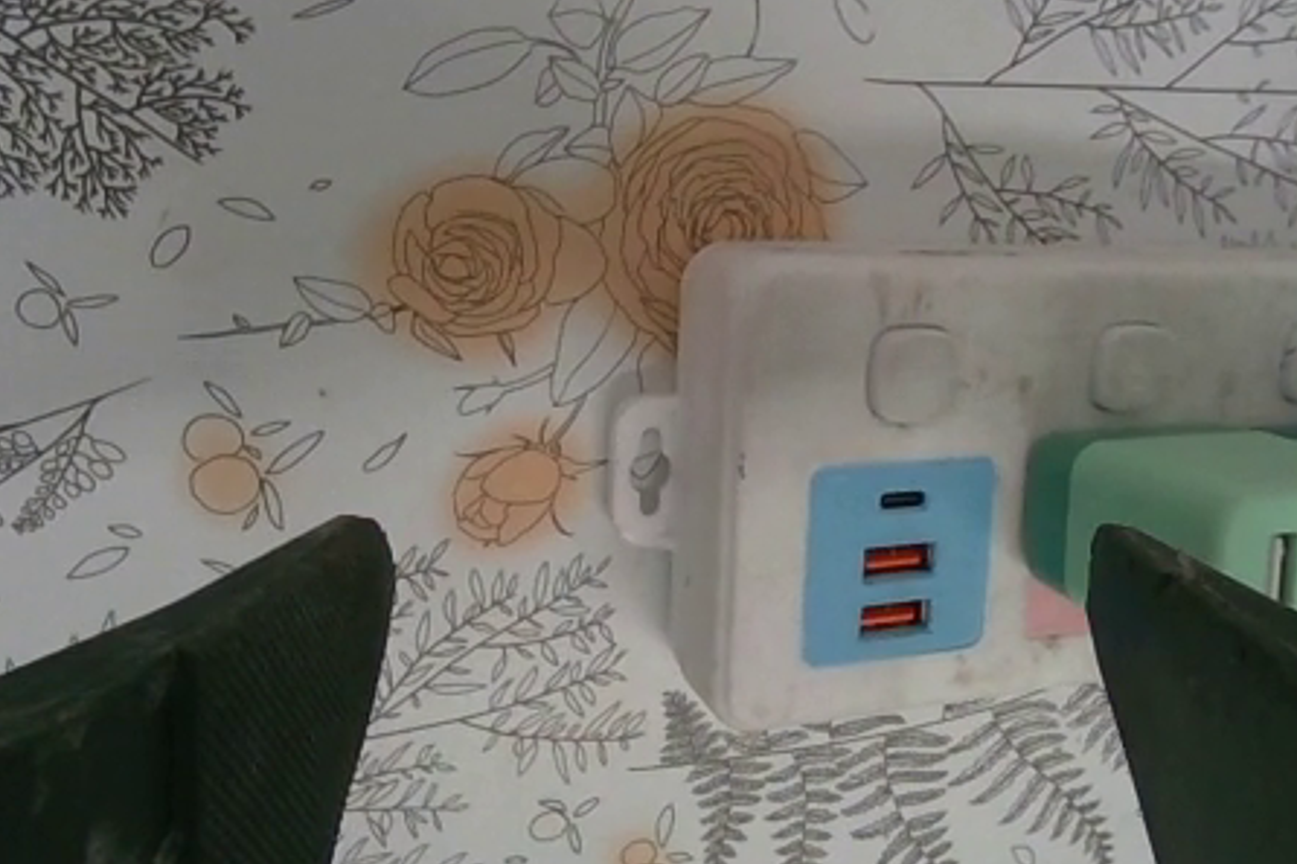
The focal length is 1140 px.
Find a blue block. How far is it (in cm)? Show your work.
Pixel: (862, 507)
Edge pixels: (900, 464), (900, 656)
Apparent size = 656 - 464 = 192 px
Physical size ≈ 3.3 cm
Depth = focal length * physical size / apparent size = 1140 * 3.3 / 192 = 19.6 cm
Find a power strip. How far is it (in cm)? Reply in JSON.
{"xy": [888, 368], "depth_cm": 17.9}
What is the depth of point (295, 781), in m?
0.118
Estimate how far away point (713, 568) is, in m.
0.182
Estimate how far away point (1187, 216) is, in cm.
22.9
